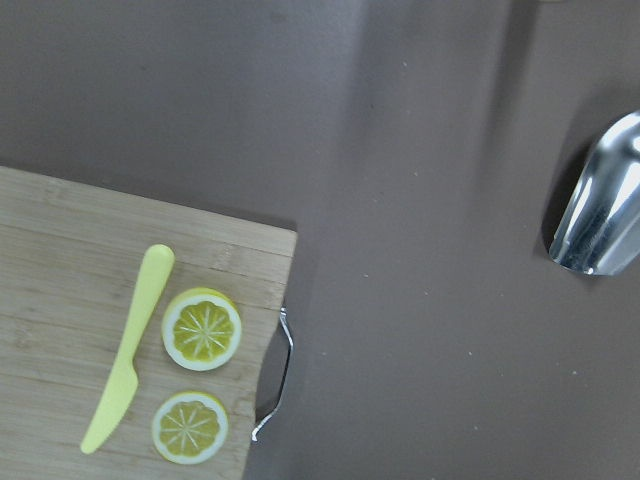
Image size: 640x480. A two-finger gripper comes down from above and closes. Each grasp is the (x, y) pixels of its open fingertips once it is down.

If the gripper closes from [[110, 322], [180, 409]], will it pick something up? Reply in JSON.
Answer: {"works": false, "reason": "misses"}

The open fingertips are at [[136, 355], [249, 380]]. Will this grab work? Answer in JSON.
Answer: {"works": false, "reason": "slips"}

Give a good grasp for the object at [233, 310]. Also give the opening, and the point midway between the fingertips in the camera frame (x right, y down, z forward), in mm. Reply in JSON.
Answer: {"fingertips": [[154, 300], [249, 351]], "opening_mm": 83, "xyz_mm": [-92, 68, 359]}

